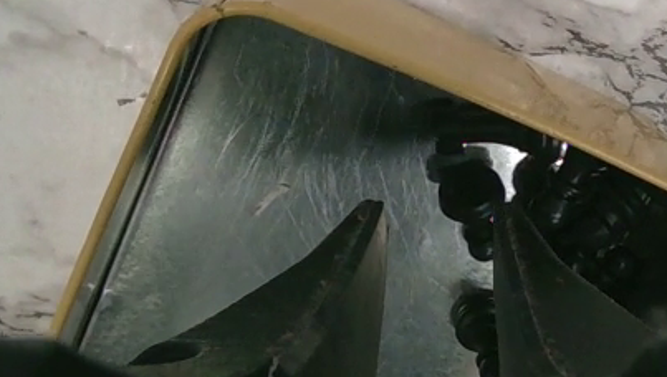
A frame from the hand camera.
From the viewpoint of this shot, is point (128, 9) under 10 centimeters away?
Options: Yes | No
No
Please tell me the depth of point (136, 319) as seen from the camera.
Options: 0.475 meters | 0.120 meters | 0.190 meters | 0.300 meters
0.190 meters
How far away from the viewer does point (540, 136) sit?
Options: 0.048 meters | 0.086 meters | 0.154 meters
0.154 meters
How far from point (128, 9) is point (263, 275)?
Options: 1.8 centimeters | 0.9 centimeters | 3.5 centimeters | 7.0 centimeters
7.0 centimeters
